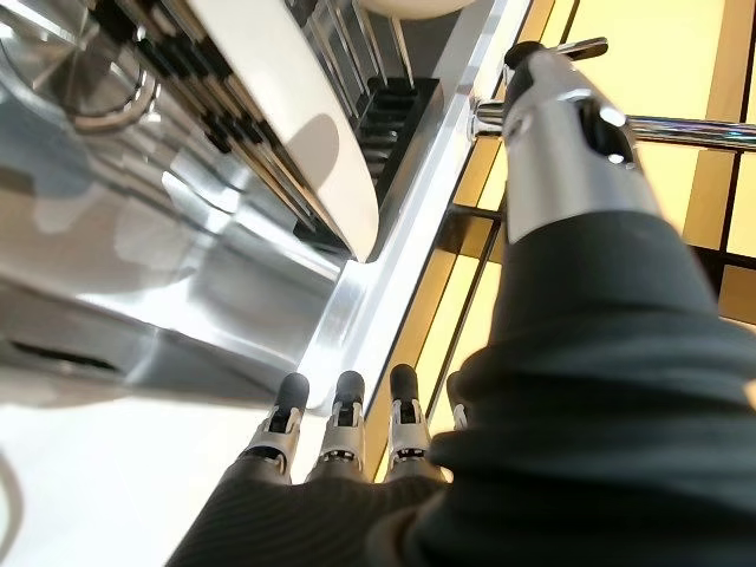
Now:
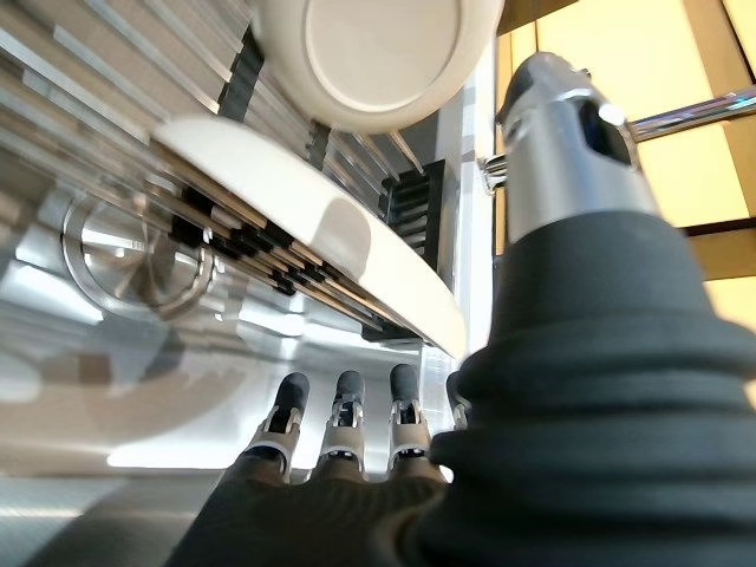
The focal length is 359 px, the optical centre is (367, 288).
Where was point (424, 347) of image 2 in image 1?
[348, 261]
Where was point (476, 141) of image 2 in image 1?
[478, 76]
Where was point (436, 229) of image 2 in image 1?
[402, 152]
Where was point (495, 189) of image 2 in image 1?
[477, 136]
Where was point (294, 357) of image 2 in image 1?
[220, 232]
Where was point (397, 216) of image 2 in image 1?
[370, 123]
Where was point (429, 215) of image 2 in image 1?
[401, 134]
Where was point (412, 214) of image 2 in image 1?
[386, 127]
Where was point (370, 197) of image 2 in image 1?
[350, 91]
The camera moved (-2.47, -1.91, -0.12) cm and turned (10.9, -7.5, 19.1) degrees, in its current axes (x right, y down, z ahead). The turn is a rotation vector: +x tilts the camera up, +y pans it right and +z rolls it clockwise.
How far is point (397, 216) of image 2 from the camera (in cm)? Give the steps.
Same point in image 1: (370, 123)
Lens distortion: small
With the camera's turn undone = (370, 123) rotated by (-10.9, 7.5, -19.1) degrees = (375, 199)
Shift in x = 375 − 397 = -22 px
Pixels from centre = 375 − 367 = 8 px
Depth = (focal length × move right − pixels from centre × move ahead) / shift = (359 × (-2.47) − 8 × (-0.12)) / (-22) = (-886.73 − (-0.96)) / (-22) = -885.77 / (-22) = 40.3 cm
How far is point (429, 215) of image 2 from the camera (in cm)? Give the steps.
Same point in image 1: (401, 134)
Lens distortion: small
With the camera's turn undone = (401, 134) rotated by (-10.9, 7.5, -19.1) degrees = (406, 197)
Shift in x = 406 − 429 = -23 px
Pixels from centre = 406 − 367 = 39 px
Depth = (focal length × move right − pixels from centre × move ahead) / shift = (359 × (-2.47) − 39 × (-0.12)) / (-23) = (-886.73 − (-4.68)) / (-23) = -882.05 / (-23) = 38.4 cm
